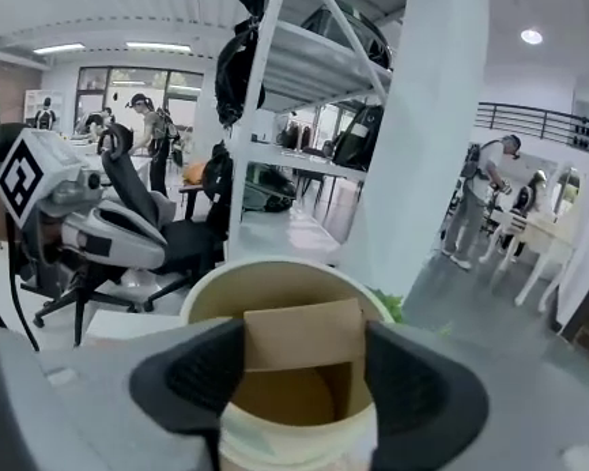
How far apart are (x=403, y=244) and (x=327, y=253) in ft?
1.39

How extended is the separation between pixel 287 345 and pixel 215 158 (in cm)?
88.6

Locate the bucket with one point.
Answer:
(283,451)

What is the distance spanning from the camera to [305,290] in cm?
24.3

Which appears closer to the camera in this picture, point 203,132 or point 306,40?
point 306,40

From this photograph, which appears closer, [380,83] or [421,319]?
[380,83]

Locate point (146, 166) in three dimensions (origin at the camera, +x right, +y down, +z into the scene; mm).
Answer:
(-1167, -519, 1371)

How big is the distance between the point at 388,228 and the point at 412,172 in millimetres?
191

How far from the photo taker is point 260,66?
0.46 meters

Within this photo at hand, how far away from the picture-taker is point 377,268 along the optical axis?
665 millimetres

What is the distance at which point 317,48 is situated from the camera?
0.55 metres

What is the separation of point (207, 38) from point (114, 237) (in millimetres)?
4369

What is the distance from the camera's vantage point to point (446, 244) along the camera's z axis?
7.351 feet

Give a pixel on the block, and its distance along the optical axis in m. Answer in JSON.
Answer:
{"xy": [304, 338], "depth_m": 0.101}

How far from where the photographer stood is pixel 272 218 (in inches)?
49.32

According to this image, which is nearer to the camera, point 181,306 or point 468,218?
point 181,306

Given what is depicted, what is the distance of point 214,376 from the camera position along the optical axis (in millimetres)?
72

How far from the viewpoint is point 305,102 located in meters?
1.45

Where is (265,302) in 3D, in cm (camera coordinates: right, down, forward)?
(-3.5, 8.1, 24.3)
